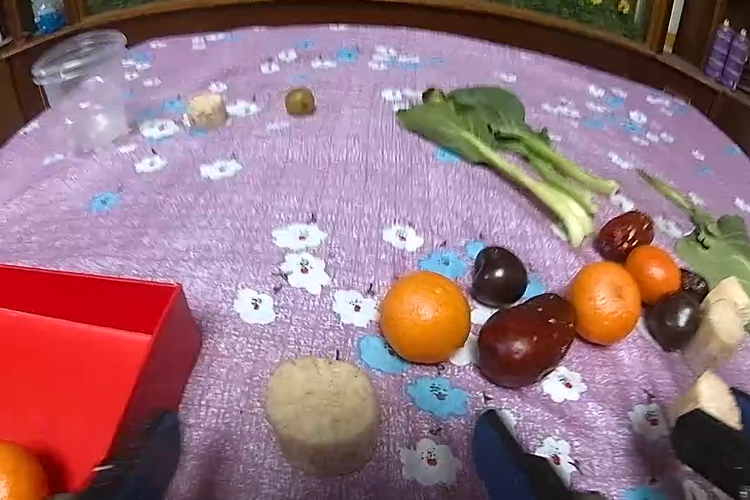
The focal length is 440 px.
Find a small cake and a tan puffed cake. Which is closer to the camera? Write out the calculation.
Small cake: at (206, 109), depth ≈ 30.4 cm
Tan puffed cake: at (320, 417), depth ≈ 12.3 cm
Comparison: 12.3 < 30.4
Answer: tan puffed cake
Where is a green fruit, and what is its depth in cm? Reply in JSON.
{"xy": [299, 101], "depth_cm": 31.8}
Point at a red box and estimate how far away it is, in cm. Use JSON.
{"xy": [179, 328], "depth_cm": 15.3}
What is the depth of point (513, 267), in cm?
18.0
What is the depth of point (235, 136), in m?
0.30
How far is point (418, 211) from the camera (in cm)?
23.8
